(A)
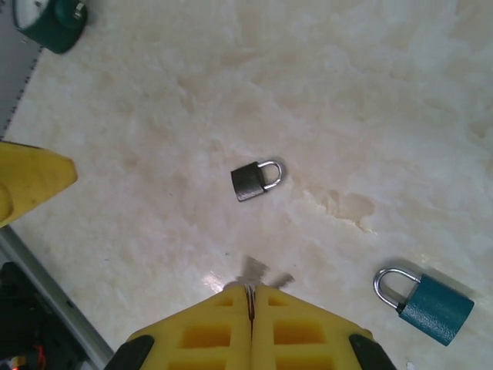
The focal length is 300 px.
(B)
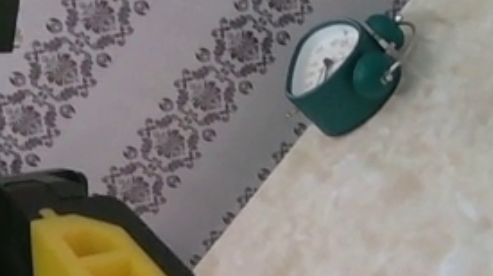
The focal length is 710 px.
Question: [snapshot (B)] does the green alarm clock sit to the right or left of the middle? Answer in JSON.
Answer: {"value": "right"}

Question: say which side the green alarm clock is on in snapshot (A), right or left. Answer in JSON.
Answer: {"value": "left"}

